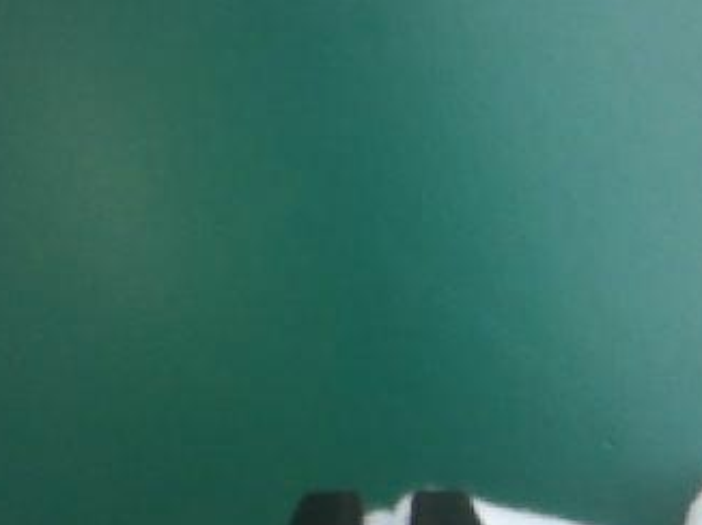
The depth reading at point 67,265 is 25.8 cm.
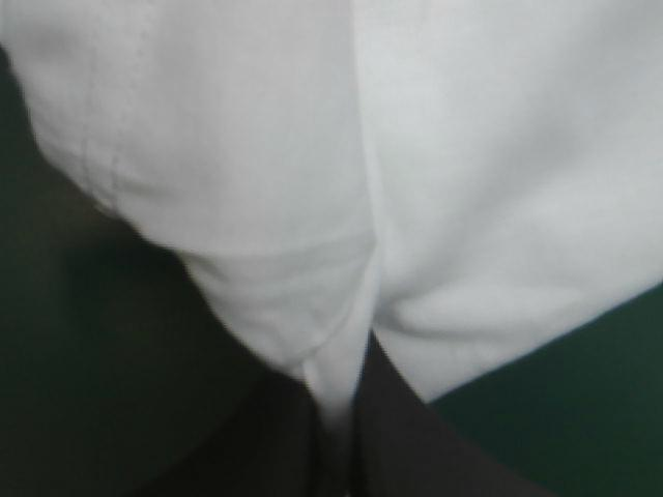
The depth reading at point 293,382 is 8.8 cm.
